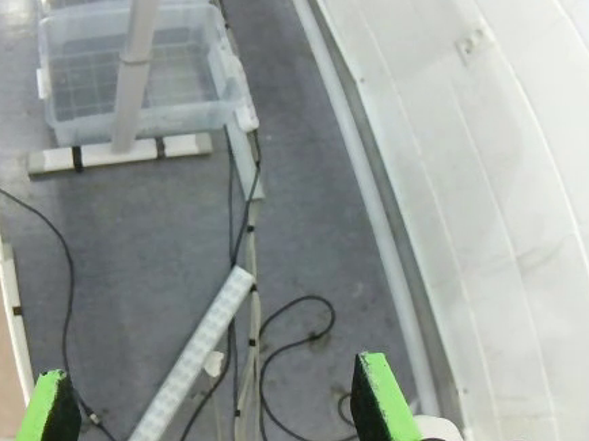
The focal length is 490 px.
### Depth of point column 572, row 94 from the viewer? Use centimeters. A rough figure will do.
88 centimeters

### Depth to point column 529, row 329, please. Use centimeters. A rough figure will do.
107 centimeters

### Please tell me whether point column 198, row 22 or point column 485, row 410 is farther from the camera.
point column 198, row 22

